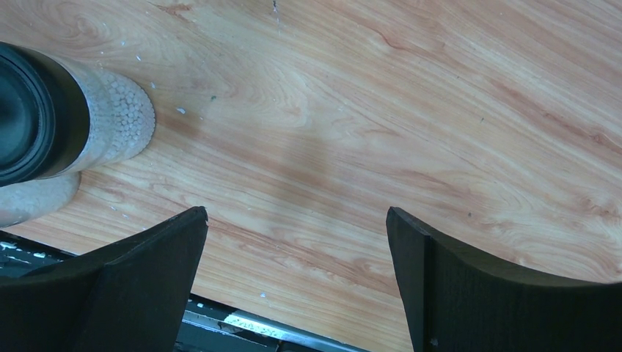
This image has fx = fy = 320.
Operator: Tell me how far into the scene point column 417, row 284 sits, measured from the camera.
Robot: about 10.8 cm
Operator: Determine whether point column 384, row 150 or point column 48, row 172 is closer to the camera.
Robot: point column 48, row 172
Operator: depth of point column 252, row 145
Robot: about 24.6 cm
Operator: depth from camera for point column 219, row 207
Robot: about 25.1 cm
Operator: quick check: point column 521, row 138 or point column 90, row 337 closer to cam?
Robot: point column 90, row 337
